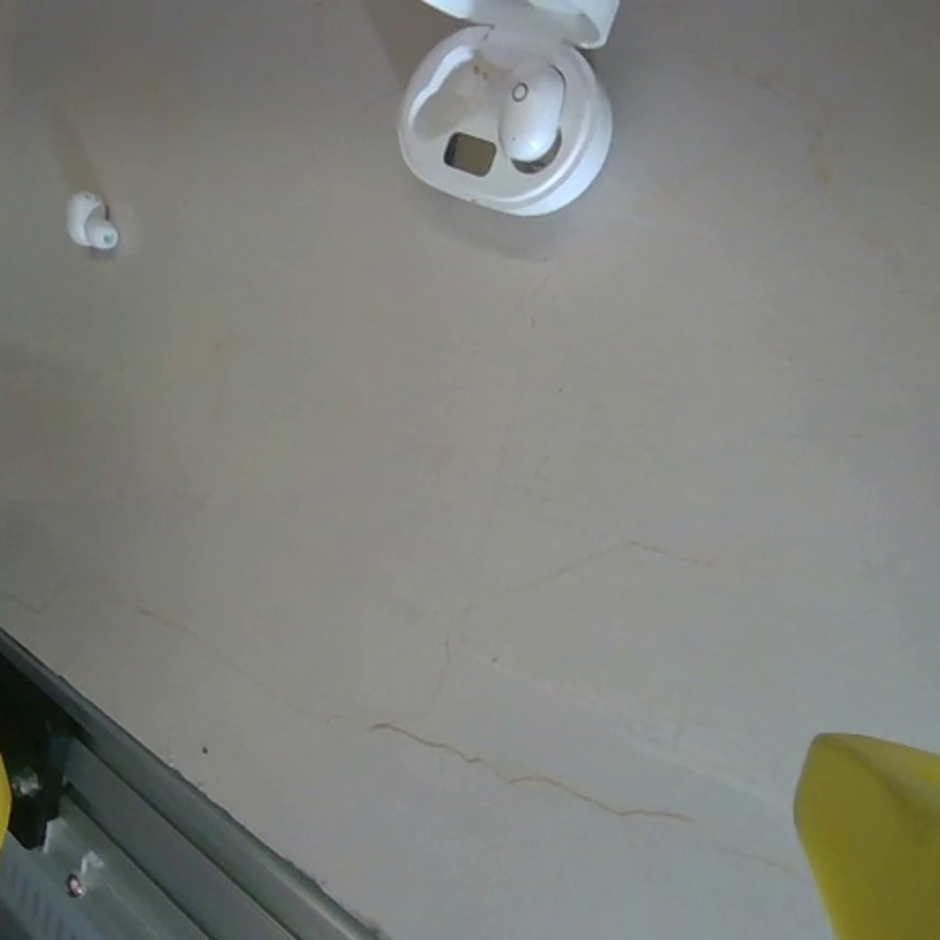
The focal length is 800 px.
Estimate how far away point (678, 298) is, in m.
0.187
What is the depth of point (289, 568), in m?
0.269
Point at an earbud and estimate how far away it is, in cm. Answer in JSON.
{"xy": [538, 90], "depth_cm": 18.4}
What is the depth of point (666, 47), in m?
0.188
